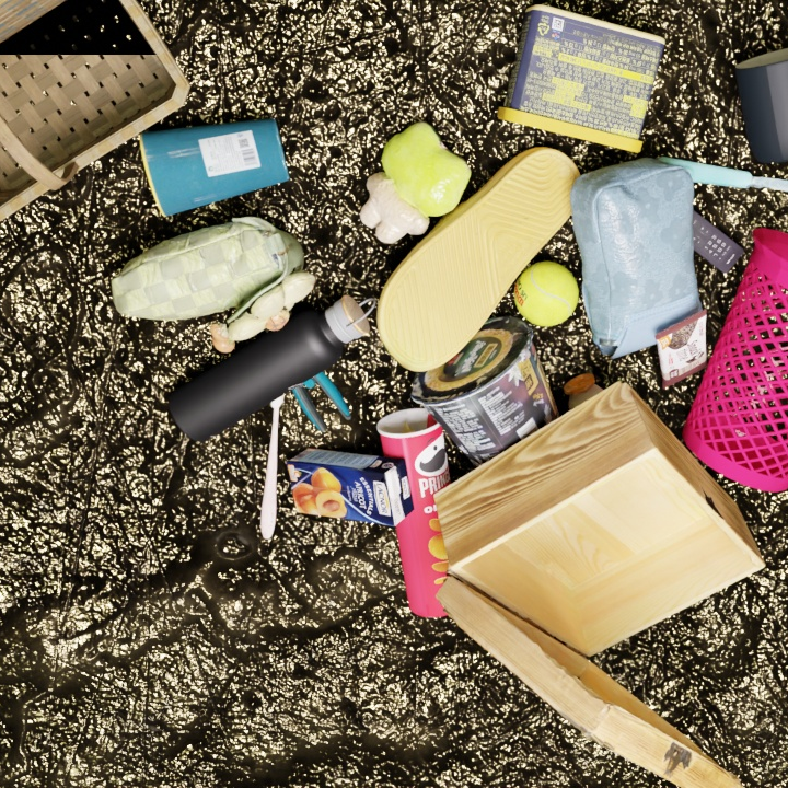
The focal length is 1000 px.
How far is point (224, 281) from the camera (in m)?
0.894
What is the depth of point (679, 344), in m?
1.022
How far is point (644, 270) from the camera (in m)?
0.931
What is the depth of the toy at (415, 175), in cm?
97.0
